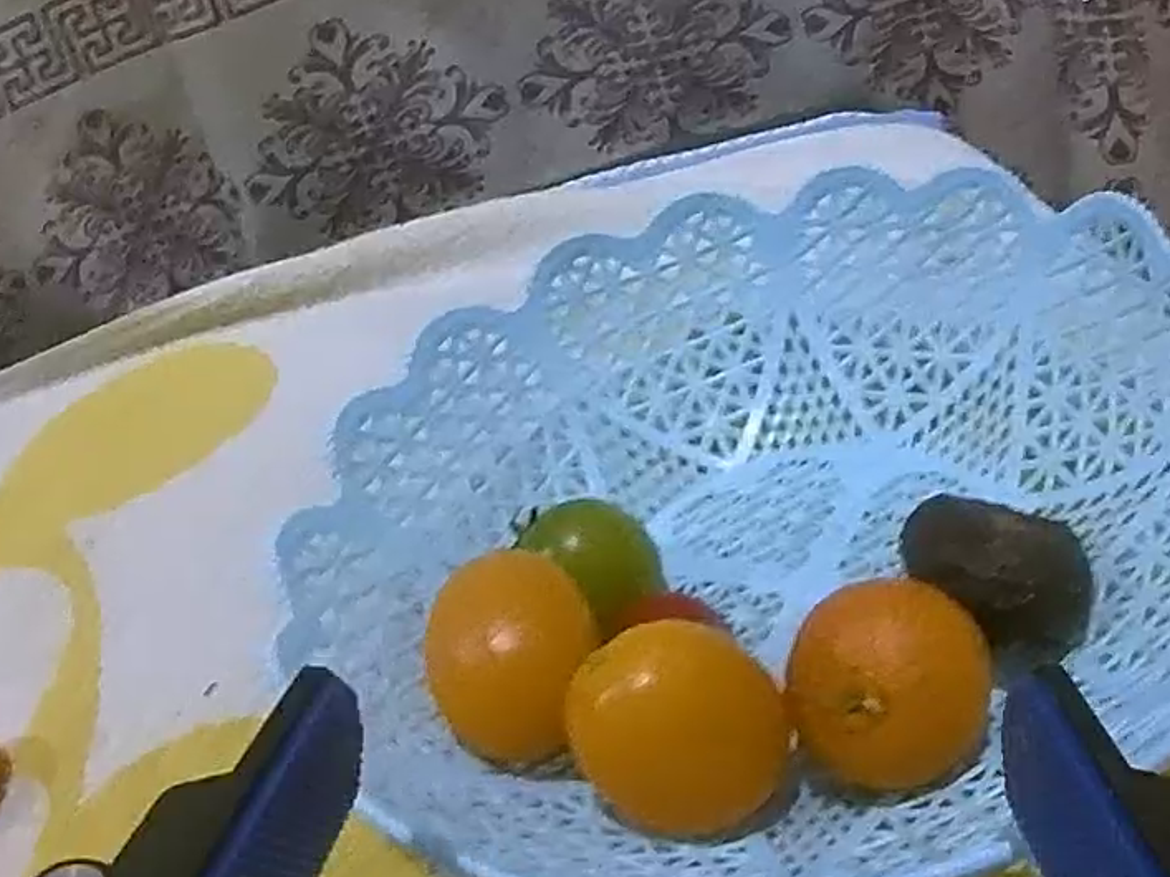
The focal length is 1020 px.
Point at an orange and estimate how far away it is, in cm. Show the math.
Position in the image: (679, 725)
Opposite edges: (599, 794), (761, 666)
Span in pixels = sqrt((761 - 599)^2 + (794 - 666)^2) = 206 px
Real span: about 3.6 cm
Distance from the camera = focal length * real span / span in pixels = 1020 * 3.6 / 206 = 17.8 cm
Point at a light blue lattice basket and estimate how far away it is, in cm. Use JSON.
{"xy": [743, 374], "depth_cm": 28.7}
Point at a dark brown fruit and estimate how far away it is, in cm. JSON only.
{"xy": [1010, 570], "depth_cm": 18.6}
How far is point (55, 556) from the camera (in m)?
0.33
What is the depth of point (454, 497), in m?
0.25
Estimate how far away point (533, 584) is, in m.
0.19
